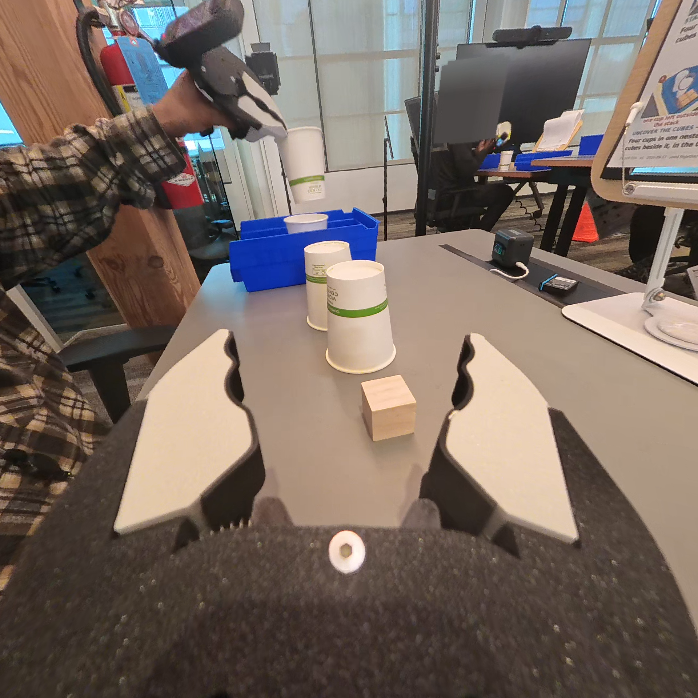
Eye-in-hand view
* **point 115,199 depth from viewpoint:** 46.7 cm
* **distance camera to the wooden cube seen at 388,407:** 24.3 cm
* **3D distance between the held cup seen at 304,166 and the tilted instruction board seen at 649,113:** 46.1 cm
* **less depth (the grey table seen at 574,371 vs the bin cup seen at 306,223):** the grey table
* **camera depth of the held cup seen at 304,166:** 52.3 cm
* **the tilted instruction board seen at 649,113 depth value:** 31.7 cm
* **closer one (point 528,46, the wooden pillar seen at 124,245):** the wooden pillar seen at 124,245
